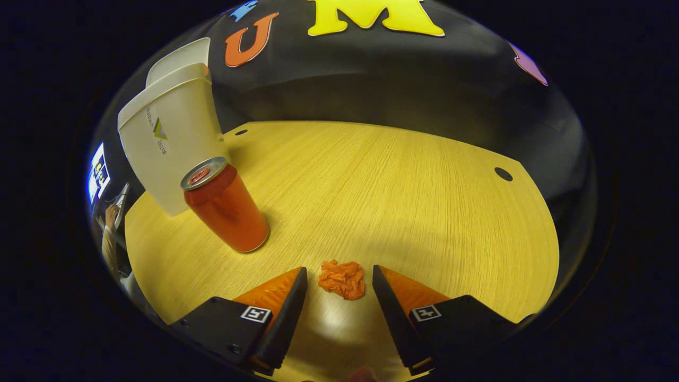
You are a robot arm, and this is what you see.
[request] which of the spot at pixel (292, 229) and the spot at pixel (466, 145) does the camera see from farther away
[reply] the spot at pixel (466, 145)
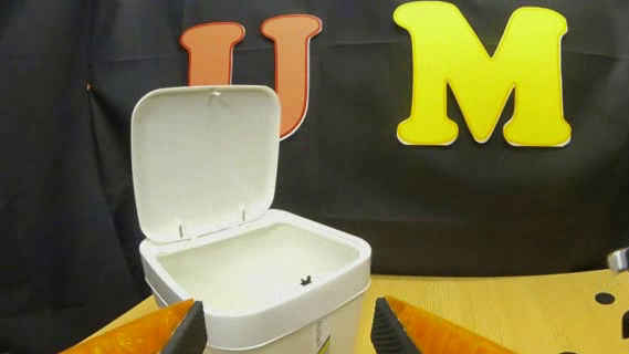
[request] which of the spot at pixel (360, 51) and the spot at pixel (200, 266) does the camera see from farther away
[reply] the spot at pixel (360, 51)
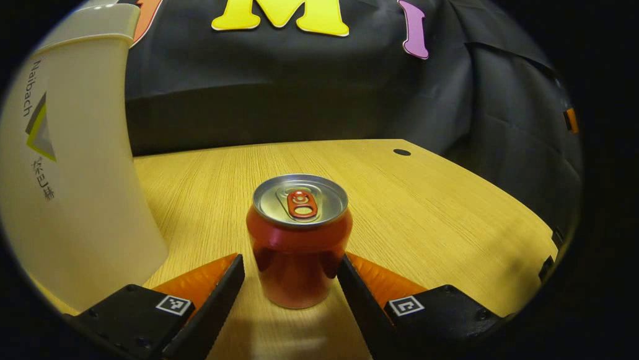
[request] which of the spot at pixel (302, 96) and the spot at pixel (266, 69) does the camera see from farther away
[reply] the spot at pixel (302, 96)
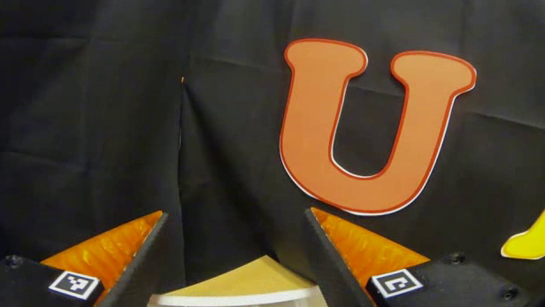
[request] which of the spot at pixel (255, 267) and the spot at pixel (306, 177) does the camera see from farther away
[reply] the spot at pixel (255, 267)
